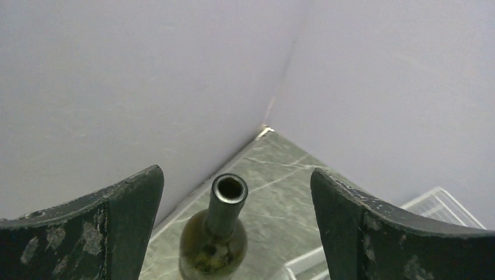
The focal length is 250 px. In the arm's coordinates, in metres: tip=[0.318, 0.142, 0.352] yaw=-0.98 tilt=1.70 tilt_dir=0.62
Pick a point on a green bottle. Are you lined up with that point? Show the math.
Green bottle: at (213, 237)
Where the gripper would land, going straight down: (205, 267)
Offset right in the image ≈ 0.003 m
Offset up in the image ≈ 0.021 m
Image right, in the arm's axes = (cos(yaw), sin(yaw)) = (cos(-0.98), sin(-0.98)) = (0.557, -0.830)
Image up, in the arm's axes = (-sin(yaw), cos(yaw)) = (0.830, 0.557)
Move = offset right × image right + offset up × image up = 0.003 × (0.557, -0.830) + 0.021 × (0.830, 0.557) = (0.019, 0.009) m
New position = tip + move = (0.318, 0.142) + (0.019, 0.009) = (0.337, 0.151) m
Length of the move = √(0.019² + 0.009²) = 0.021 m
Lined up (within 0.02 m)? 0.021 ≥ 0.02, so no
